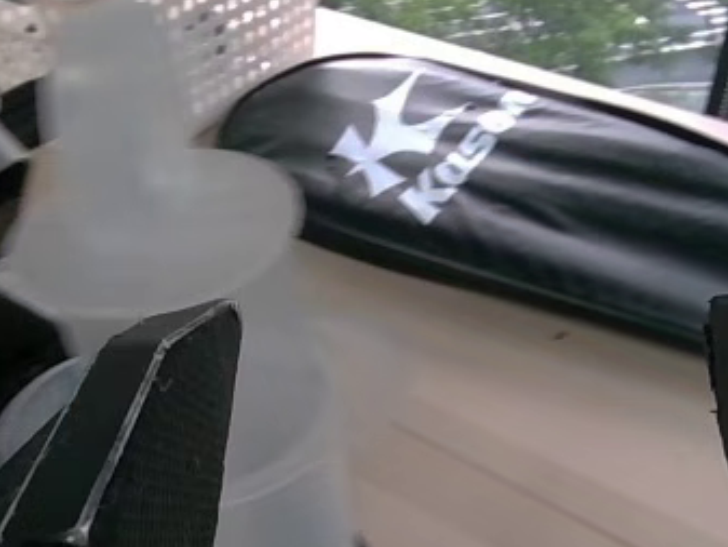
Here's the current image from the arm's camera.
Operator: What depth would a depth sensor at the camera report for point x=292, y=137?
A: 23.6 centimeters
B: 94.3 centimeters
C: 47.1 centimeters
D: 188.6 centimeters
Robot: C
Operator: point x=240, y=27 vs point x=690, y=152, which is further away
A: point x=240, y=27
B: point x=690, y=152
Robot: A
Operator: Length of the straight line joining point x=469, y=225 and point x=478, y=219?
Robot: 0.6 centimeters
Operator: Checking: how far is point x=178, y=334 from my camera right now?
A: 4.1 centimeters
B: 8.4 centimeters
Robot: B
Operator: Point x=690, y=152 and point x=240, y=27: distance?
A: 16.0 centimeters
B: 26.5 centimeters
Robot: B
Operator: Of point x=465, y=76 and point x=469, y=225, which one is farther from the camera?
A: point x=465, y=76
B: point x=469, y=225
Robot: A
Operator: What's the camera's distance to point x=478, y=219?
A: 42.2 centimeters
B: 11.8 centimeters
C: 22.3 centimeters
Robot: A
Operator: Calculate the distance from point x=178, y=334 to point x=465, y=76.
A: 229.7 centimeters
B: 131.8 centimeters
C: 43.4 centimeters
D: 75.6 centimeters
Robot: C
